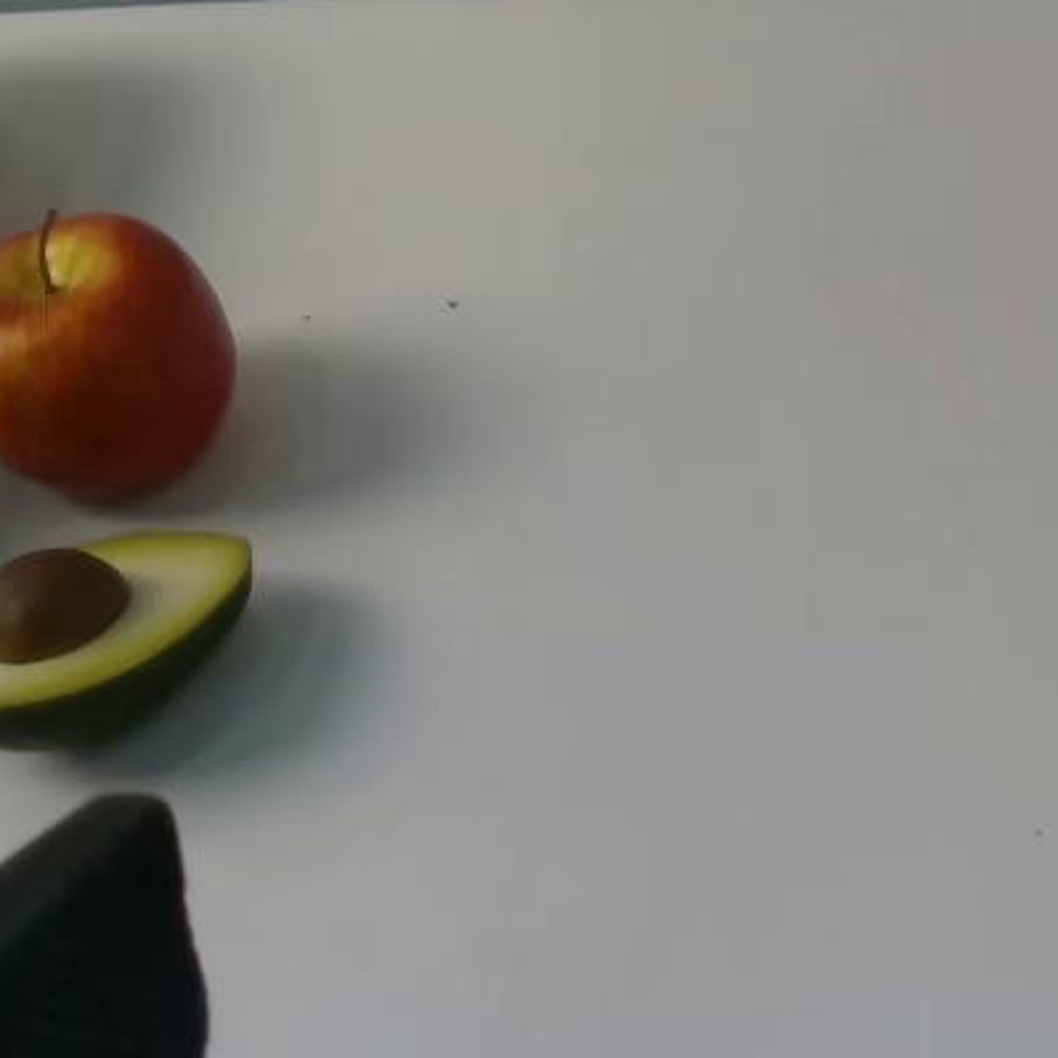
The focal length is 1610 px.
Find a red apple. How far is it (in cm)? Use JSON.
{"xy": [83, 353], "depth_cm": 46.3}
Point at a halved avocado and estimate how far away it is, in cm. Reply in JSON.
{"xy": [75, 629], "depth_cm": 42.3}
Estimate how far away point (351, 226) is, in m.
0.584
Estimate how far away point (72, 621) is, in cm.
42.3
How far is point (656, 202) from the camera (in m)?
0.586
